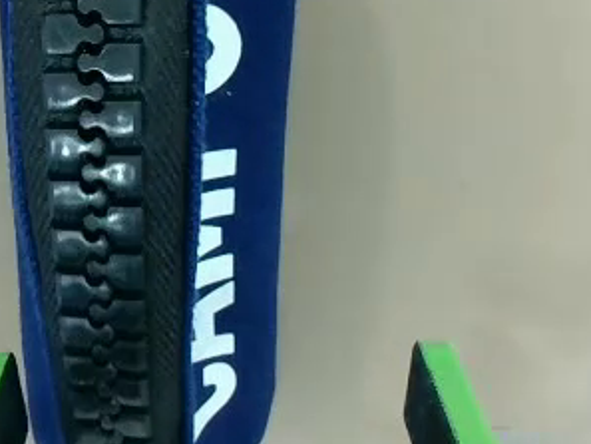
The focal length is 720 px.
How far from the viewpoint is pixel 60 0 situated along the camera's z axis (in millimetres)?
90

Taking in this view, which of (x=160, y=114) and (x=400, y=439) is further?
(x=400, y=439)

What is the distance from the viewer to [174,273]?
4.24 inches

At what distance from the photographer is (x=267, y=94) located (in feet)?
0.595

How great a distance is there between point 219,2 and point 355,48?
0.145 ft

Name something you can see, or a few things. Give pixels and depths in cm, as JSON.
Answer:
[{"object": "navy pouch", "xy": [148, 126], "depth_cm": 9.6}]

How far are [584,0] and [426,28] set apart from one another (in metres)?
0.047

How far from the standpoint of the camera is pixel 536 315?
0.782 feet

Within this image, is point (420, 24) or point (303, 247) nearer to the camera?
point (420, 24)

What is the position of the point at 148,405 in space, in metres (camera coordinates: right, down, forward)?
(-0.024, 0.031, 0.117)

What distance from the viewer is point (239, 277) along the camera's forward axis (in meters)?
0.203

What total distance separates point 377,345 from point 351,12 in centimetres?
11.2

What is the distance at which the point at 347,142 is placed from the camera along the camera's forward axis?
201 millimetres

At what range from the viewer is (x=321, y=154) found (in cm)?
20.3

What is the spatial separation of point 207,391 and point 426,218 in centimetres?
8.3

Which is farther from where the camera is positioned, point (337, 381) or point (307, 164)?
point (337, 381)

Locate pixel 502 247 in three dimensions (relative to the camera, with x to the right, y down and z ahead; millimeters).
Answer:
(66, 9, 223)

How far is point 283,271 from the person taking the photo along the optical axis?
0.222m
